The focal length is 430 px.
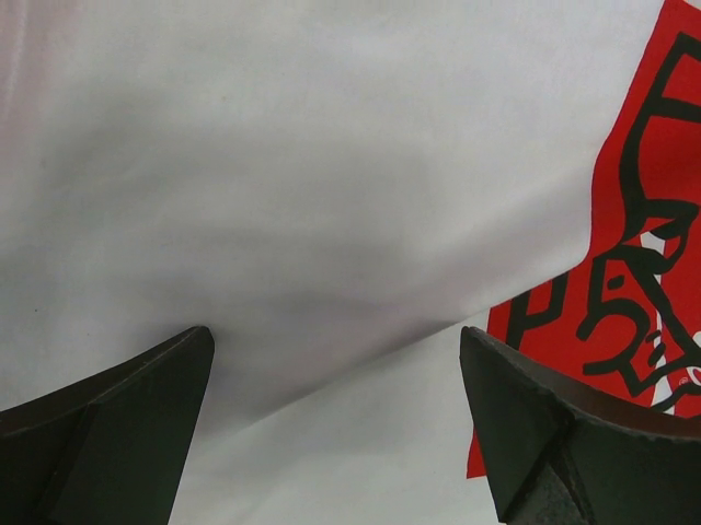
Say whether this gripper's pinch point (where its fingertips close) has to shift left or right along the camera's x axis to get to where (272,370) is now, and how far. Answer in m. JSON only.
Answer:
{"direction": "left", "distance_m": 0.024}

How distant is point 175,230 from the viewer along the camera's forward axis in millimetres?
139

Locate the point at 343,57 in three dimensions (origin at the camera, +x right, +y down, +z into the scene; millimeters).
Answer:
(-5, -67, 136)

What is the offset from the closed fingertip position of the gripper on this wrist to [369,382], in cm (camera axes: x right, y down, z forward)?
(1.3, 2.3, 2.5)

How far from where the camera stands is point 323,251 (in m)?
0.153

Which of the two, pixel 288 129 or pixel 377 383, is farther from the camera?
pixel 377 383

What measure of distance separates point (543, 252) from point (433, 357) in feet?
0.208

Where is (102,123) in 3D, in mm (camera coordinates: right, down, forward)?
(-76, -42, 125)

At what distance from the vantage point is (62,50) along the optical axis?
0.118m

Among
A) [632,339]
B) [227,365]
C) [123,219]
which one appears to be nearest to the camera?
[123,219]

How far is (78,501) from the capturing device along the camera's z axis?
0.250 ft

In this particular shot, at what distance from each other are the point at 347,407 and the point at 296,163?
0.099 meters

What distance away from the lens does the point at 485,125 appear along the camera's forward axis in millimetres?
155

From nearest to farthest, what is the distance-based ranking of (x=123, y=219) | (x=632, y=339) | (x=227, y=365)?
(x=123, y=219) → (x=227, y=365) → (x=632, y=339)

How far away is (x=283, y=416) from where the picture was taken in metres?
0.168

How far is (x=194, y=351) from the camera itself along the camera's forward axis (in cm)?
13.1

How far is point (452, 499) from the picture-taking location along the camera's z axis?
0.204 metres

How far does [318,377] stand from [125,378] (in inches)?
3.25

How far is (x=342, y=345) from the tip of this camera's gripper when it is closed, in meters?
0.019

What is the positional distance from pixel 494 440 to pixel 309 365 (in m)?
0.076

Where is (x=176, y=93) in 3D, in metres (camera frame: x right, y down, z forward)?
(-0.055, -0.052, 0.128)

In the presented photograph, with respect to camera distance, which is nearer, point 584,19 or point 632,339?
point 584,19

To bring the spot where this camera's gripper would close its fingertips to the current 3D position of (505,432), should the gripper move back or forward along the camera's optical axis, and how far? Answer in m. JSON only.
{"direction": "back", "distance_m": 0.044}

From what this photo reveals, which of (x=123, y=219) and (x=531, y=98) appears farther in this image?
(x=531, y=98)

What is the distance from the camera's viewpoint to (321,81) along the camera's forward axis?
0.449 feet

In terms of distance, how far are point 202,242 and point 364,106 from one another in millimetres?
71

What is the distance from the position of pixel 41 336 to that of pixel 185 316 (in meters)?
0.045
